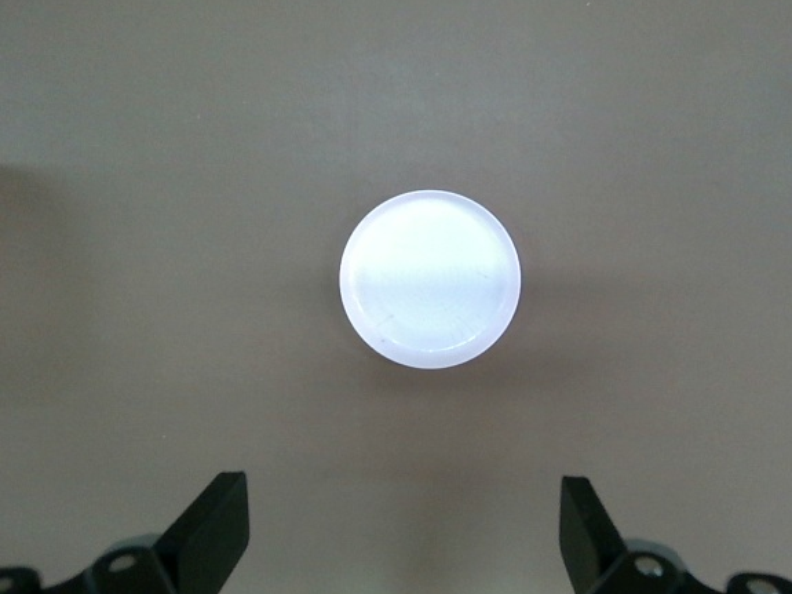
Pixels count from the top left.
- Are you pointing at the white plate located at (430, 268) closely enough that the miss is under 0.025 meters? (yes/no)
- No.
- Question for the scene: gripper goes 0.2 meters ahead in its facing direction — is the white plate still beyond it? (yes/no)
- Yes.
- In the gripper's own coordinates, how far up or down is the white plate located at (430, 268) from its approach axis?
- Up: 0.042 meters.
